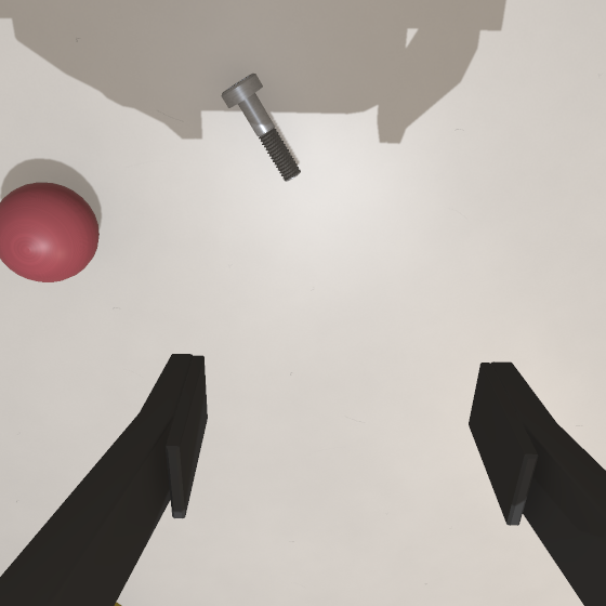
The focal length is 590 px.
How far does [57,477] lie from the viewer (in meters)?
0.307

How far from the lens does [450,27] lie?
219 mm

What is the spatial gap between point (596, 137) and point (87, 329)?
0.232 m

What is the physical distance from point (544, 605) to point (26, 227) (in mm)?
352

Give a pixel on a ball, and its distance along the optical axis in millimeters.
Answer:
[47,232], 212 millimeters

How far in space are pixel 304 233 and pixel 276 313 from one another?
0.040 meters

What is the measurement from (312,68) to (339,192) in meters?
0.049

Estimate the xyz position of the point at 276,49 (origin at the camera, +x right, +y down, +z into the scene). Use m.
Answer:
(-0.010, -0.094, 0.221)

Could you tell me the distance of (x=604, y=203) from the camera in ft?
0.817

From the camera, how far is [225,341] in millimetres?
274

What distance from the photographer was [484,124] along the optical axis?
234 millimetres

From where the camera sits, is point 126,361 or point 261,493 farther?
point 261,493

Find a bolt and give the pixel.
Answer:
(261, 123)

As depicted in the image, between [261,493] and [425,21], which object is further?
[261,493]

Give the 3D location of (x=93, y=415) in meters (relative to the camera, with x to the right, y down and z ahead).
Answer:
(-0.102, 0.055, 0.290)

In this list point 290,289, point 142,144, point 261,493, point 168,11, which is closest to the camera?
point 168,11

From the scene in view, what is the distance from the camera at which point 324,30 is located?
8.60 inches

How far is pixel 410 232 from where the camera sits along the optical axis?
0.253m

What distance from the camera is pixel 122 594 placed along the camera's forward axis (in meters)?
0.345
